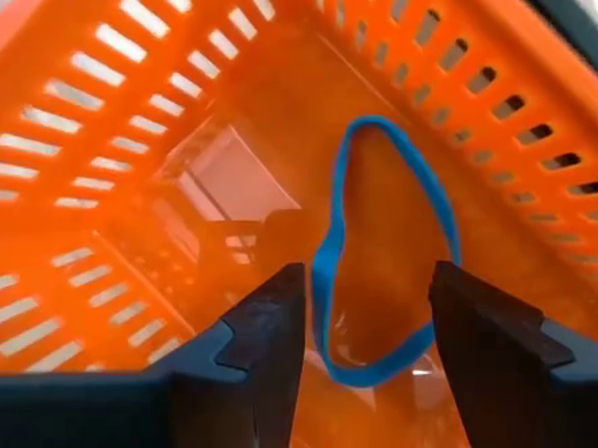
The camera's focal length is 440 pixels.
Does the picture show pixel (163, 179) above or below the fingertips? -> above
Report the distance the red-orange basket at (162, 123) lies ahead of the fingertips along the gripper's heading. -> 0.018 meters
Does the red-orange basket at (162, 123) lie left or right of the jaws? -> left
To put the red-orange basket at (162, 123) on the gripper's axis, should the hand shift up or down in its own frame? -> up
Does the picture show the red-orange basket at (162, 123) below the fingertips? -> no
